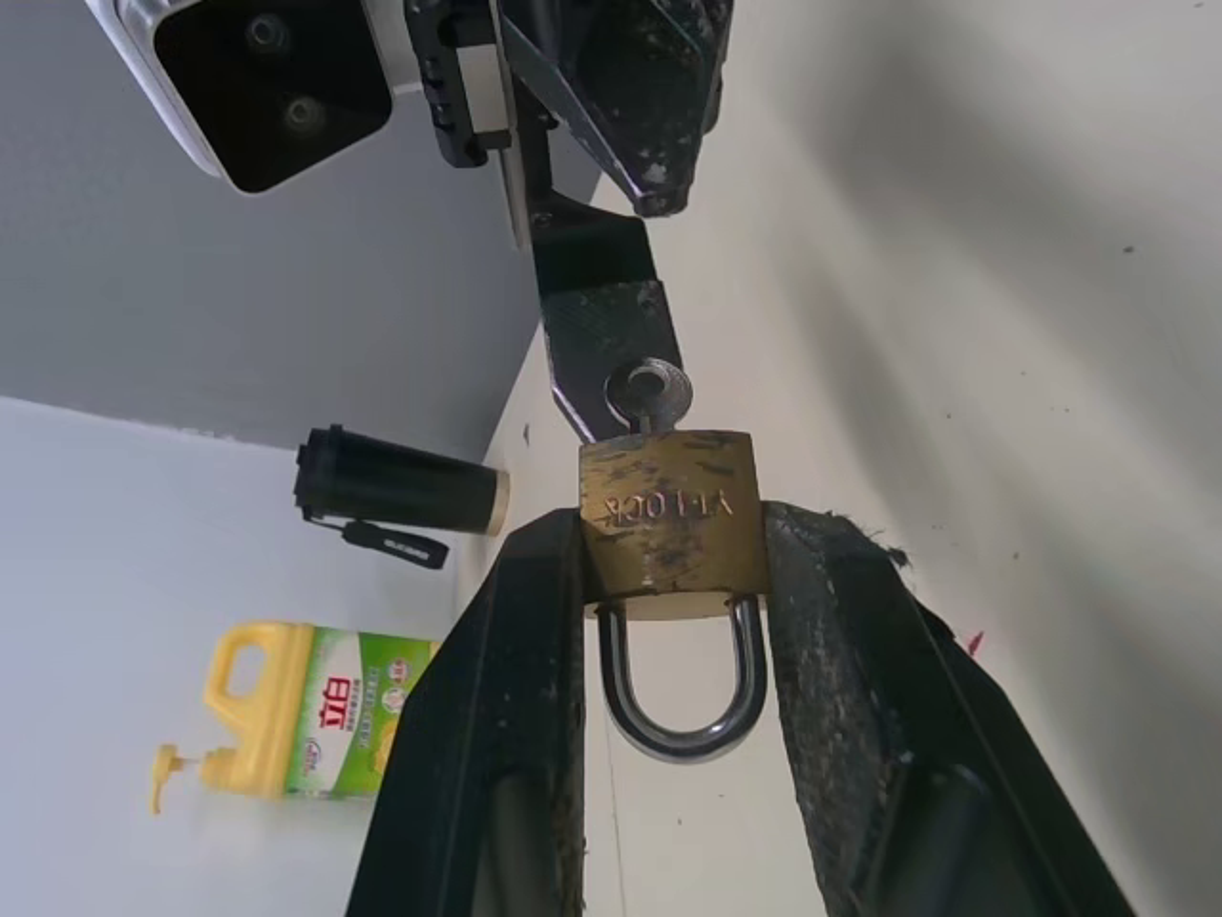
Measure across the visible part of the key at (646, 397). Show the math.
Physical size ≈ 1.3 cm
Edges: (622, 417), (681, 371)
Size in the image = √((681 − 622)² + (417 − 371)²) = 75 px
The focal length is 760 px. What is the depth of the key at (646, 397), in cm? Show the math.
Distance = focal length × physical size ÷ size in the image = 760 × 1.3 ÷ 75 = 13.2 cm
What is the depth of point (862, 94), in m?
0.253
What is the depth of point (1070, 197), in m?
0.172
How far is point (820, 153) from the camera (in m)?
0.272
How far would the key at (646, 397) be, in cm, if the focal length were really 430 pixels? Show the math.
Distance = focal length × physical size ÷ size in the image = 430 × 1.3 ÷ 75 = 7.5 cm
